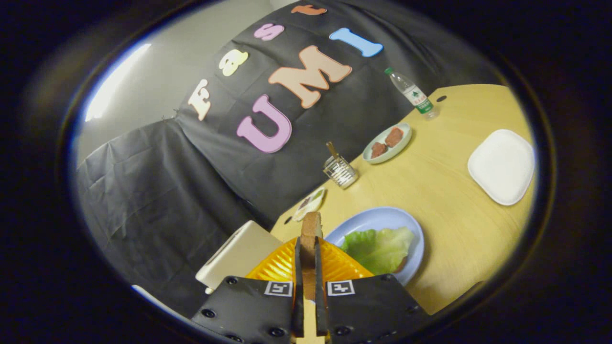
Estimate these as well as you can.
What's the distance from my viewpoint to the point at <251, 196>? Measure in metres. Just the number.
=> 0.976
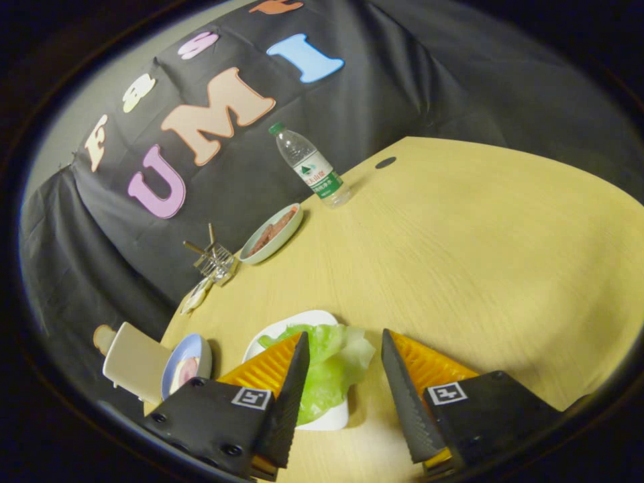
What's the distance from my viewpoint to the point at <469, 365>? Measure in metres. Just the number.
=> 0.090
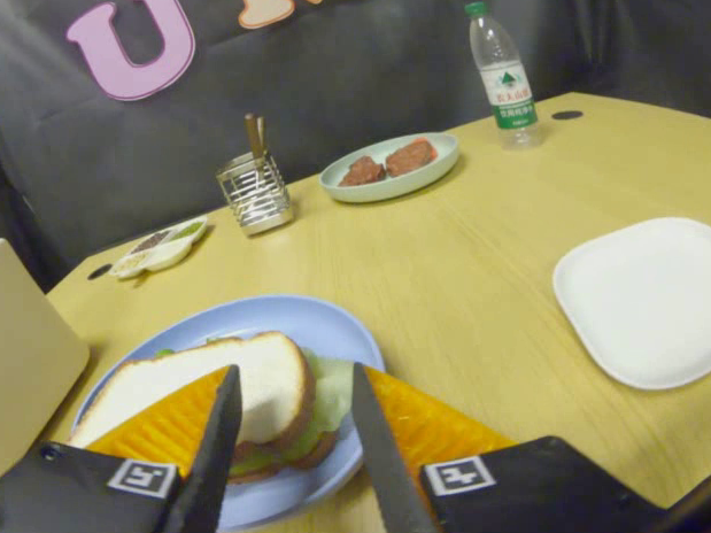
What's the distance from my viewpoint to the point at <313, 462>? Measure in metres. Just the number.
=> 0.153
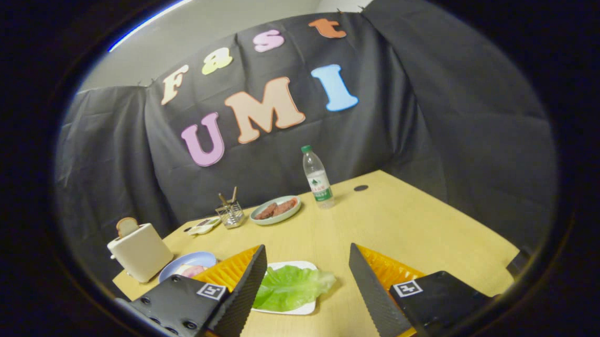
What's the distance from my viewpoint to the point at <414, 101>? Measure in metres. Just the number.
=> 0.710
